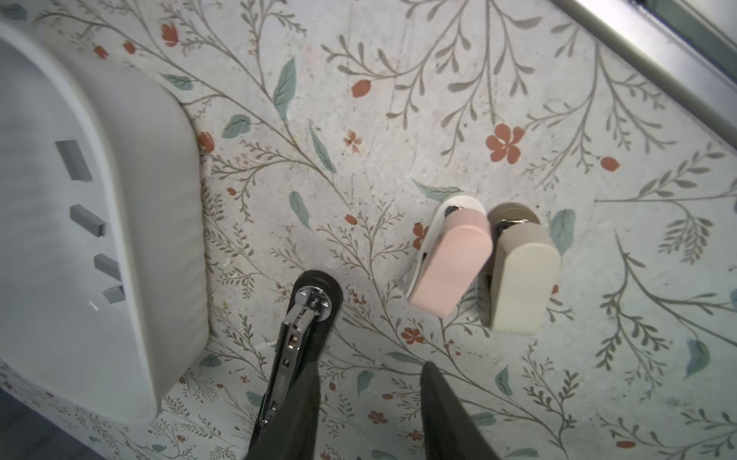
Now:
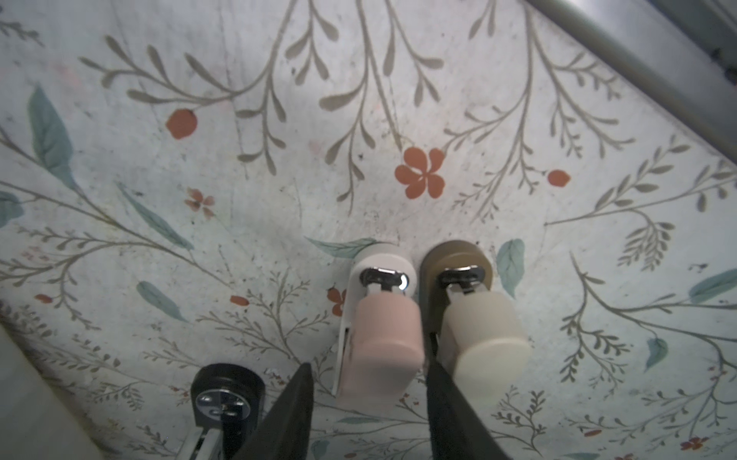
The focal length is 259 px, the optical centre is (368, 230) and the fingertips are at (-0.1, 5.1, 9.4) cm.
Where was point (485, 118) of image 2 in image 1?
[558, 110]
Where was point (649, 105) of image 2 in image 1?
[688, 116]
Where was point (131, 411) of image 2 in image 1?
[241, 299]
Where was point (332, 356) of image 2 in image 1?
[402, 284]
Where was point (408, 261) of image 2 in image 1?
[483, 206]
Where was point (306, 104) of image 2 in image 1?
[439, 86]
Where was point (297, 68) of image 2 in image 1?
[440, 63]
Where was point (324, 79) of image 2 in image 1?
[454, 72]
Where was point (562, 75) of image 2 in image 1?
[619, 87]
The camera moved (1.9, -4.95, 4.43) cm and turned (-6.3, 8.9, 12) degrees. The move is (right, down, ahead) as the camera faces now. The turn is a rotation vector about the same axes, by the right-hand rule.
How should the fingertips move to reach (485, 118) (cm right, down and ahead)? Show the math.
In image 1: (558, 110)
Lens distortion: small
Without the rotation = (558, 110) rotated by (6.3, -8.9, -12) degrees = (482, 54)
Disparity in y = 54 − 118 = -64 px
Pixels from centre = 54 − 230 = -176 px
Depth = (focal length × move down − pixels from centre × move ahead) ÷ disparity = (259 × (-4.95) − (-176) × 4.43) ÷ (-64) = (-1282.05 − (-779.68)) ÷ (-64) = -502.37 ÷ (-64) = 7.8 cm
Right of the camera ≈ 3.5 cm
Down from the camera ≈ -3.2 cm
From the fingertips = (right, down, depth) − fingertips = (3.5, -3.2, 7.8) − (-0.1, 5.1, 9.4) = (3.6, -8.3, -1.6) cm
Would the fingertips close on that exact spot? no
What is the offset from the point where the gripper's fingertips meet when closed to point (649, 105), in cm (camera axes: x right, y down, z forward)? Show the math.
In image 1: (688, 116)
Lens distortion: small
Without the rotation = (688, 116) rotated by (6.3, -8.9, -12) degrees = (589, 45)
Disparity in x = 589 − 649 = -60 px
Pixels from centre = 589 − 368 = 221 px
Depth = (focal length × move right − pixels from centre × move ahead) ÷ disparity = (259 × 1.9 − 221 × 4.43) ÷ (-60) = (492.1 − 979.03) ÷ (-60) = -486.93 ÷ (-60) = 8.1 cm
Right of the camera ≈ 8.8 cm
Down from the camera ≈ -3.7 cm
From the fingertips = (right, down, depth) − fingertips = (8.8, -3.7, 8.1) − (-0.1, 5.1, 9.4) = (8.9, -8.8, -1.3) cm
Would the fingertips close on that exact spot? no
